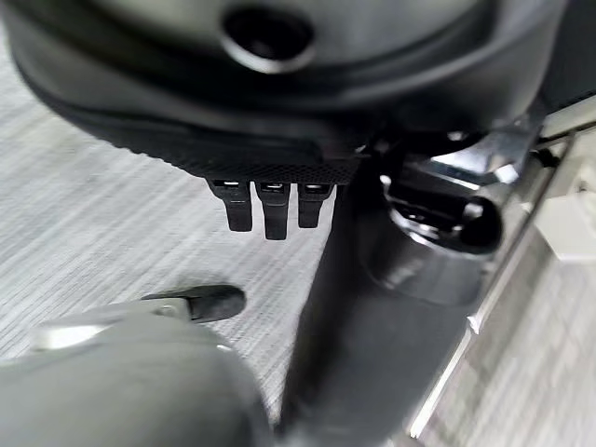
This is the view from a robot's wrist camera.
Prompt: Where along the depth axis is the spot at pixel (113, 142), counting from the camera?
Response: Maybe 67 millimetres.

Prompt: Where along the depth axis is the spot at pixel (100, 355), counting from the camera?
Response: Maybe 158 millimetres.

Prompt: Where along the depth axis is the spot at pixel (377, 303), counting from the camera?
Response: Maybe 74 millimetres.

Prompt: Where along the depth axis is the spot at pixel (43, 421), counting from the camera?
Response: Maybe 114 millimetres.

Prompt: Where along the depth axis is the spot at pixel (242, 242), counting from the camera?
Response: Maybe 644 millimetres.

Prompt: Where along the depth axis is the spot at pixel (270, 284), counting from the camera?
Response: Maybe 660 millimetres.

